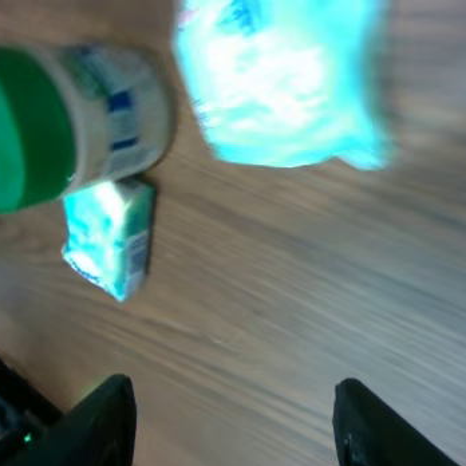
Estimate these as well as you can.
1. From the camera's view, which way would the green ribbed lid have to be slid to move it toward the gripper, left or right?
right
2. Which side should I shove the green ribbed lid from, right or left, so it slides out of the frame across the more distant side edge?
left
